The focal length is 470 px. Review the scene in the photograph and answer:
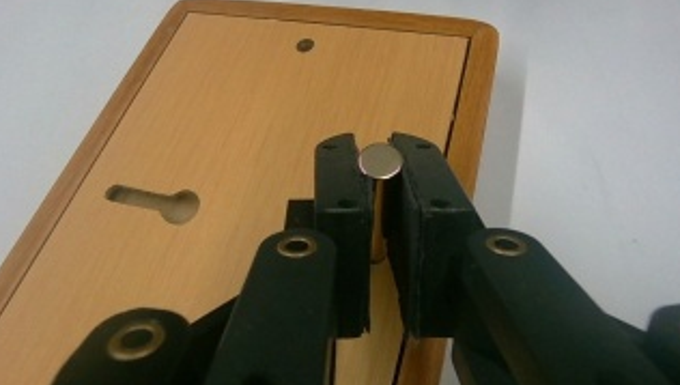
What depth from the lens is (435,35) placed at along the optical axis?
0.153m

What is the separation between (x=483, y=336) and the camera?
7.4 centimetres

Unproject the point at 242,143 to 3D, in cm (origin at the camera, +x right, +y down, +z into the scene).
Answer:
(-3.0, -1.5, 14.4)

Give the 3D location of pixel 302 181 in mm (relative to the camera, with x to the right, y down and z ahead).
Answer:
(-10, -3, 127)

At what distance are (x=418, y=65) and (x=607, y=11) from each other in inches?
3.27

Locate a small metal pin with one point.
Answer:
[377, 166]

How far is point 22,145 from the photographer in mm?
209

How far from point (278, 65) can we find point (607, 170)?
0.109 metres

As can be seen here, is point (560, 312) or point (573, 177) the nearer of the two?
point (560, 312)

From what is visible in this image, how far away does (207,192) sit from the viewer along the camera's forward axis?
0.138 meters

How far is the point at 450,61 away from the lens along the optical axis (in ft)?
0.480

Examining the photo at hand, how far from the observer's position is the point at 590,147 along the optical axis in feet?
0.472

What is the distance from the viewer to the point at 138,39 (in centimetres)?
23.3

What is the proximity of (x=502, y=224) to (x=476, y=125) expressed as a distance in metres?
0.030

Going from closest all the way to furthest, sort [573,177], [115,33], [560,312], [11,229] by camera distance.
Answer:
[560,312], [573,177], [11,229], [115,33]

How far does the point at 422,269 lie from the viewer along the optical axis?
0.082m

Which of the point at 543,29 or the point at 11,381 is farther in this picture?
the point at 543,29

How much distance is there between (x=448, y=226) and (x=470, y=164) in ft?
0.154
